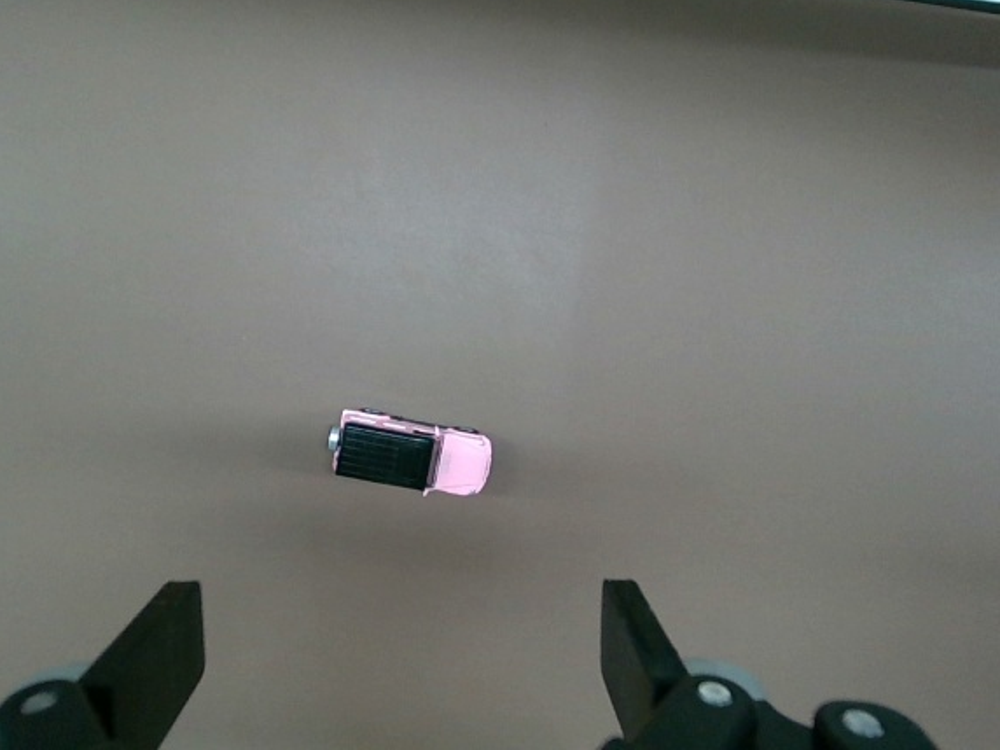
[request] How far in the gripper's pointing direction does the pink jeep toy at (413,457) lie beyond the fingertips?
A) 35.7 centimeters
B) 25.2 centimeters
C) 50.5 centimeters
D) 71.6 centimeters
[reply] A
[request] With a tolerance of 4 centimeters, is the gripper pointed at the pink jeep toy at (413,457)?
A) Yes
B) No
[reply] B
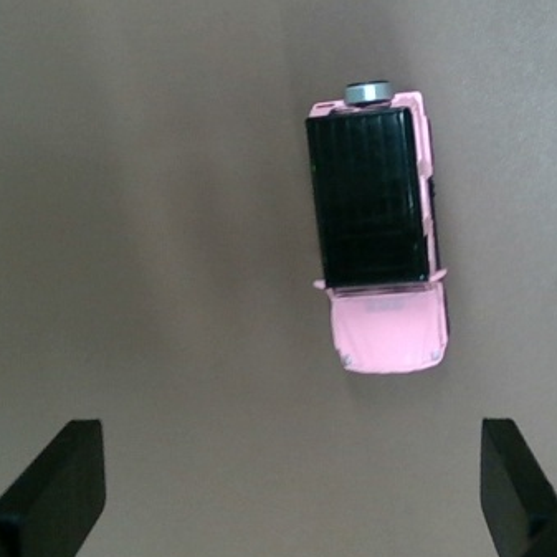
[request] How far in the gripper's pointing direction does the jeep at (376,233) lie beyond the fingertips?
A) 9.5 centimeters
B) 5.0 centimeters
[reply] A
